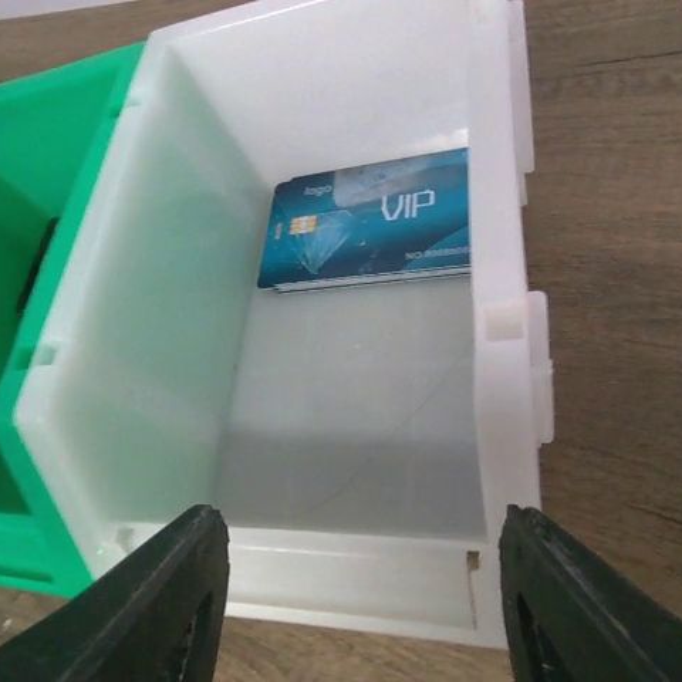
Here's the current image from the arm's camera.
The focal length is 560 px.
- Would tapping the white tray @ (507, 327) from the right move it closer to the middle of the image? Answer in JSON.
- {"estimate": "yes"}
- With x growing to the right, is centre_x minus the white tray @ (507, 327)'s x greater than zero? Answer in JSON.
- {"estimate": "no"}
